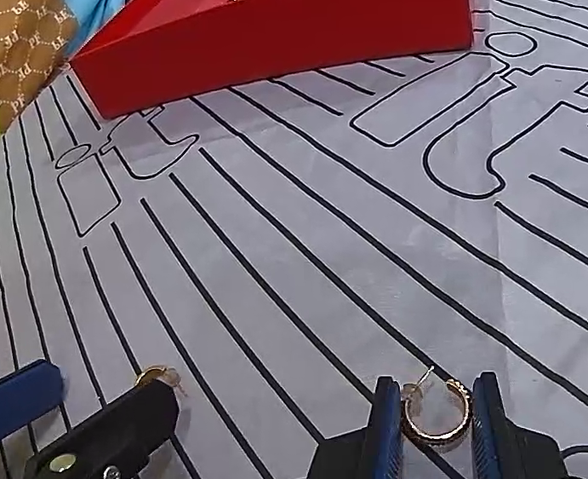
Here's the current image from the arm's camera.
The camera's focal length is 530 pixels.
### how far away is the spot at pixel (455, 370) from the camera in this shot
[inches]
~5.3 in

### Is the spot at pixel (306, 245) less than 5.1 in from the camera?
no

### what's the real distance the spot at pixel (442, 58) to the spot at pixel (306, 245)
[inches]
~4.8 in

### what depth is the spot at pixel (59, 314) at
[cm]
~21.9 cm

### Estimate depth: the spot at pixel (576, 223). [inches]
~5.9 in

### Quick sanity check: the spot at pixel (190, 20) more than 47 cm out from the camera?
no

